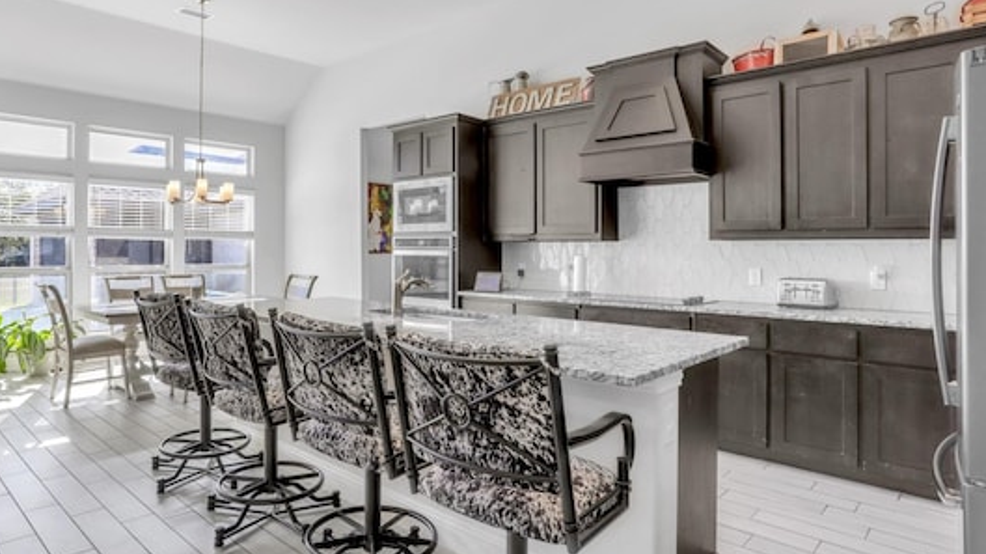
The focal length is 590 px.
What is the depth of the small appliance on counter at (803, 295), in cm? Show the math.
Opposite edges: (777, 292), (837, 294)
Actual size ≈ 37.5 cm
Size in the image = √((837 − 777)² + (294 − 292)²) = 60 px
Distance from the camera = focal length × actual size / size in the image = 590 × 37.5 / 60 = 368.8 cm
